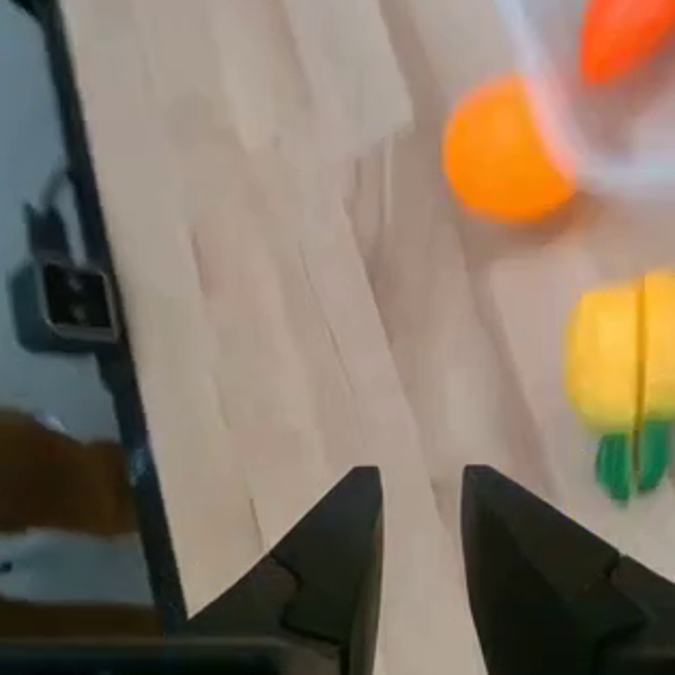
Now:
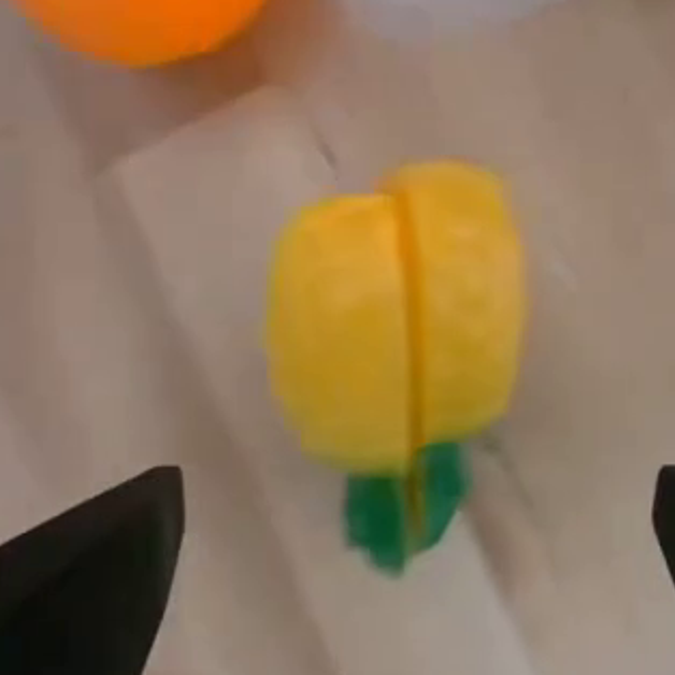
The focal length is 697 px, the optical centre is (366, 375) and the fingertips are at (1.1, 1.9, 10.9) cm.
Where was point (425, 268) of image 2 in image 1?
[649, 321]
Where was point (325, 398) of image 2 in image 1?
[591, 386]
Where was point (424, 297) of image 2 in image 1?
[648, 337]
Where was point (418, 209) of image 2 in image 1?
[648, 291]
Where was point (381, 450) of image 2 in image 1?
[620, 419]
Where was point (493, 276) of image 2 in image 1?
out of view
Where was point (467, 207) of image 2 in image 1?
out of view
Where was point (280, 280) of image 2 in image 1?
[573, 326]
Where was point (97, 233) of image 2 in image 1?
[469, 302]
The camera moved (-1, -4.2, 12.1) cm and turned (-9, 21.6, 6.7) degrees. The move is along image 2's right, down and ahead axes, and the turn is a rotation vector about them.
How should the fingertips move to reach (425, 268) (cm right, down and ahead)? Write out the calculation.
Match in image 1: (649, 321)
Lens distortion: small
With the camera's turn undone = (649, 321) rotated by (9, -21.6, -6.7) degrees = (362, 199)
Shift in y = 199 - 268 = -69 px
Pixels from centre = 199 - 375 = -176 px
Depth = (focal length * move down - pixels from centre * move ahead) / shift = (697 * (-4.2) - (-176) * 12.1) / (-69) = (-2927.4 - (-2129.6)) / (-69) = -797.8 / (-69) = 11.6 cm
Right of the camera = (x - centre x) * depth / focal length = (425 - 366) * 11.6 / 697 = 1.0 cm
Down from the camera = (y - centre y) * depth / focal length = (268 - 375) * 11.6 / 697 = -1.8 cm
Offset = (right, down, depth) - fingertips = (1.0, -1.8, 11.6) - (1.1, 1.9, 10.9) = (-0.1, -3.7, 0.7) cm
Between the fingers? no
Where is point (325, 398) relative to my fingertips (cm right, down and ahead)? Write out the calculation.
Match in image 1: (591, 386)
Lens distortion: small
With the camera's turn undone = (591, 386) rotated by (9, -21.6, -6.7) degrees = (315, 266)
Shift in y = 266 - 398 = -132 px
Pixels from centre = 266 - 375 = -109 px
Depth = (focal length * move down - pixels from centre * move ahead) / shift = (697 * (-4.2) - (-109) * 12.1) / (-132) = (-2927.4 - (-1318.9)) / (-132) = -1608.5 / (-132) = 12.2 cm
Right of the camera = (x - centre x) * depth / focal length = (325 - 366) * 12.2 / 697 = -0.7 cm
Down from the camera = (y - centre y) * depth / focal length = (398 - 375) * 12.2 / 697 = 0.4 cm
Offset = (right, down, depth) - fingertips = (-0.7, 0.4, 12.2) - (1.1, 1.9, 10.9) = (-1.8, -1.5, 1.3) cm
Between the fingers? no
